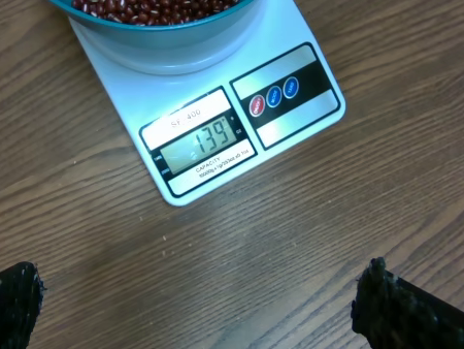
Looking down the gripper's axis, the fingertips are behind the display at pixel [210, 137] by 15.1 cm.
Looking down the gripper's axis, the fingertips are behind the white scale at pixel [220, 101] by 16.2 cm.
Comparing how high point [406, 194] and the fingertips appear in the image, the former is higher.
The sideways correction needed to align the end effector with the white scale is 1.2 cm right.
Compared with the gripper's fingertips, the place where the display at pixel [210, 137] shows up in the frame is higher.
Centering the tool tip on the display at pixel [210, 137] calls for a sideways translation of 0.5 cm right.
